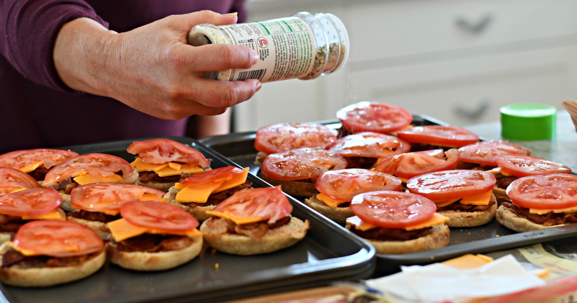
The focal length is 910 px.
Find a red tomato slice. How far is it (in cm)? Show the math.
Location: (108, 195)
Opposite edges: (70, 199), (164, 192)
Span in the image = sqrt((164 - 70)^2 + (199 - 192)^2) = 94 px
True span ≈ 7.8 cm
Depth = focal length * true span / span in the image = 910 * 7.8 / 94 = 75.5 cm
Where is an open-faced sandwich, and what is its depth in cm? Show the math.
Location: (253, 223)
Opposite edges: (200, 228), (307, 220)
Span in the image = sqrt((307 - 200)^2 + (228 - 220)^2) = 107 px
True span ≈ 8.5 cm
Depth = focal length * true span / span in the image = 910 * 8.5 / 107 = 72.3 cm
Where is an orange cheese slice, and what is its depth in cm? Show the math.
Location: (134, 231)
Opposite edges: (109, 228), (201, 233)
Span in the image = sqrt((201 - 109)^2 + (233 - 228)^2) = 92 px
True span ≈ 7.1 cm
Depth = focal length * true span / span in the image = 910 * 7.1 / 92 = 70.2 cm
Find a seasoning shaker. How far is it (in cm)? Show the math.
Location: (282, 46)
Opposite edges: (189, 44), (348, 46)
Span in the image = sqrt((348 - 189)^2 + (46 - 44)^2) = 159 px
True span ≈ 13.8 cm
Depth = focal length * true span / span in the image = 910 * 13.8 / 159 = 79.0 cm
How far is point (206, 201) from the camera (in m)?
0.786
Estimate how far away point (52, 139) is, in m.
1.092
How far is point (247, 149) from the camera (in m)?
1.022
